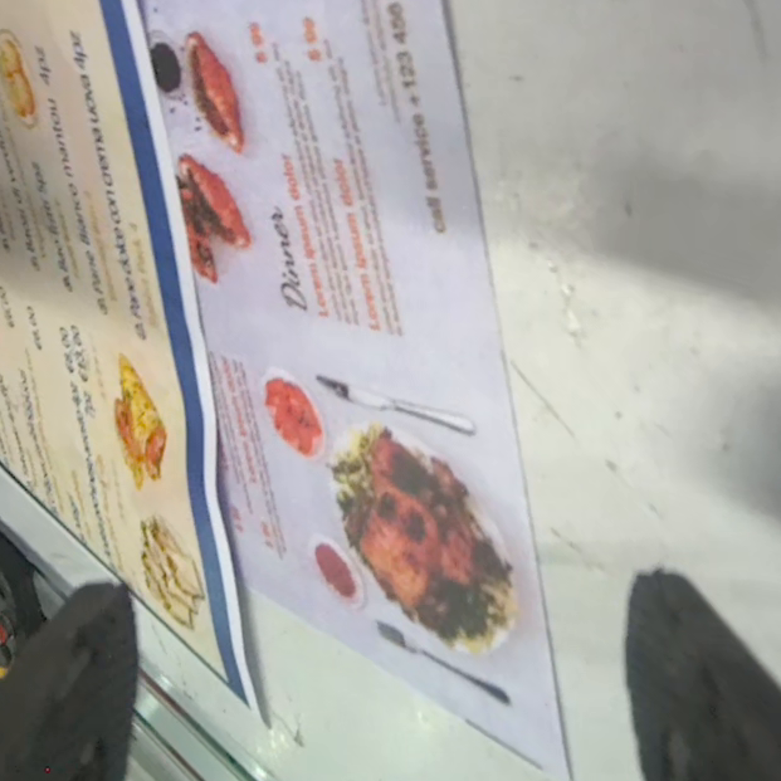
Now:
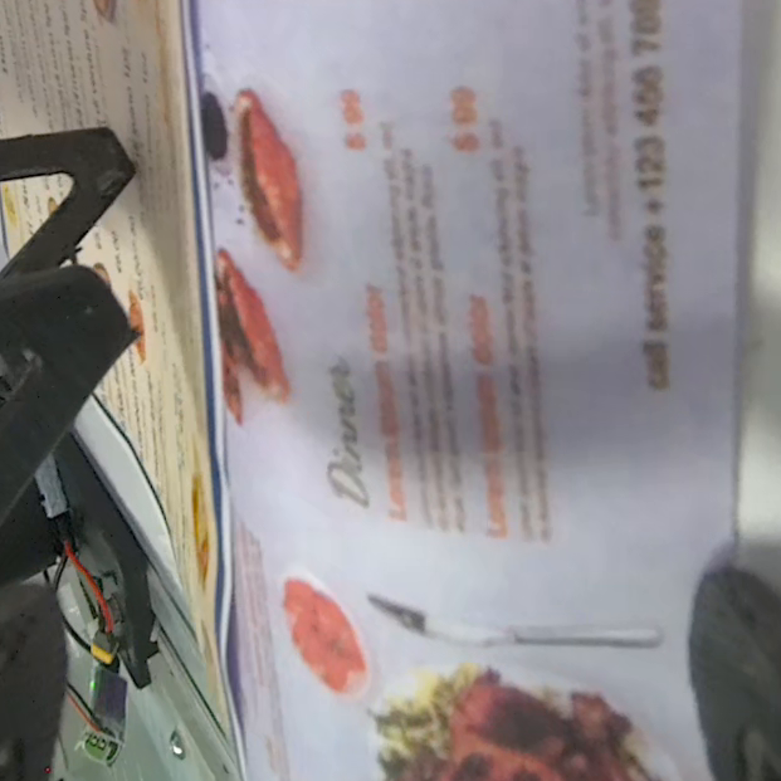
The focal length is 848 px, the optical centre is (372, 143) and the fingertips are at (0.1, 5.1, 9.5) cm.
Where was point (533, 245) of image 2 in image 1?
[358, 125]
